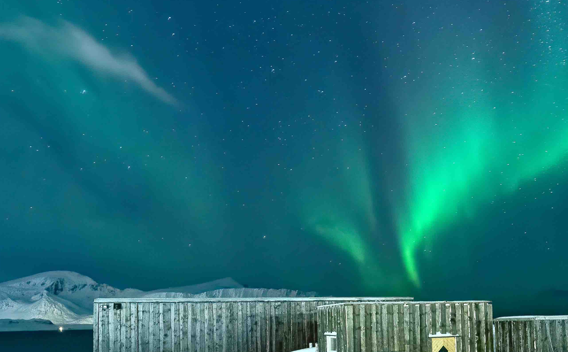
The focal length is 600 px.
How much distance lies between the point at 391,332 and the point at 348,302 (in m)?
4.21

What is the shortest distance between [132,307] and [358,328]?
271 inches

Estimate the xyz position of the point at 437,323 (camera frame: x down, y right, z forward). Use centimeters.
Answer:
(365, 373, 1533)

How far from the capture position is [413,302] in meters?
15.5

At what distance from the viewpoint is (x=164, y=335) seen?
17.4 meters

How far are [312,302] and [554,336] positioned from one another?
7223 mm

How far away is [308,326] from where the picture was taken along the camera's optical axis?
62.7 feet

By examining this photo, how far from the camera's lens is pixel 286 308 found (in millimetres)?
18920

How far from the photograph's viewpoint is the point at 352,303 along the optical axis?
16699 mm

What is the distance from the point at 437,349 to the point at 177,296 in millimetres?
9071

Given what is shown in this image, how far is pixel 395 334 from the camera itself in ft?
48.7

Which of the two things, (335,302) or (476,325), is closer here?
(476,325)

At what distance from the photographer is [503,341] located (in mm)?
15806

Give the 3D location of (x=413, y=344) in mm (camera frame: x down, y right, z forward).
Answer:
(4096, 3073, 15001)

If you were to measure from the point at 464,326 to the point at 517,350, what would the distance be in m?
1.37

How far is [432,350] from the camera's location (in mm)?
15146

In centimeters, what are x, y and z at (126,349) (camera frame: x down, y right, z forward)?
(506, -455, 1713)

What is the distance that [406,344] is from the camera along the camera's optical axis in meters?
14.9

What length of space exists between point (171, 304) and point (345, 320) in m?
5.82
